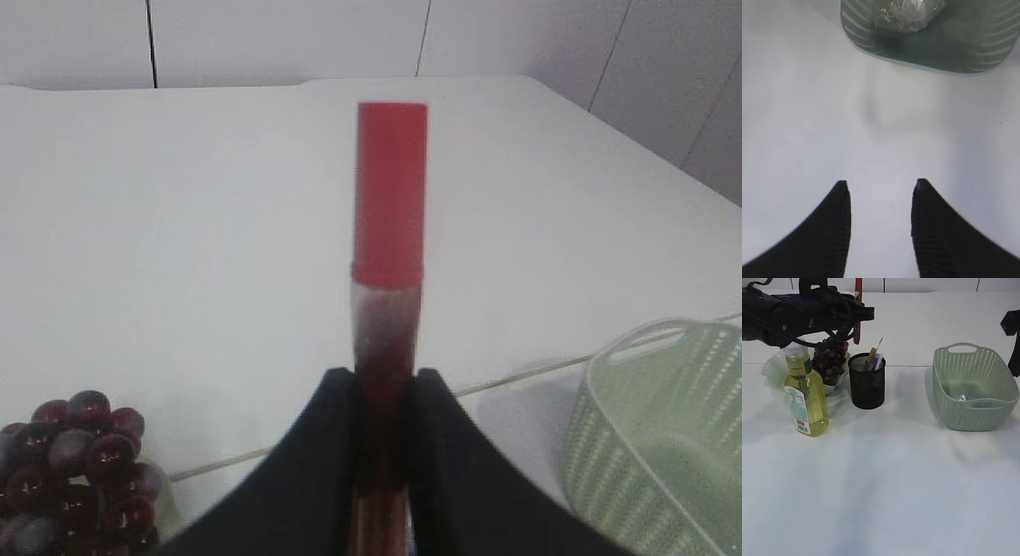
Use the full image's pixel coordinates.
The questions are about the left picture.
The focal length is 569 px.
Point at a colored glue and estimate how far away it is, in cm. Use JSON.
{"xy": [388, 233], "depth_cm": 9.6}
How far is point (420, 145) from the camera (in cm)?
9.5
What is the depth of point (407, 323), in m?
0.101
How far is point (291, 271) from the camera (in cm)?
48.6
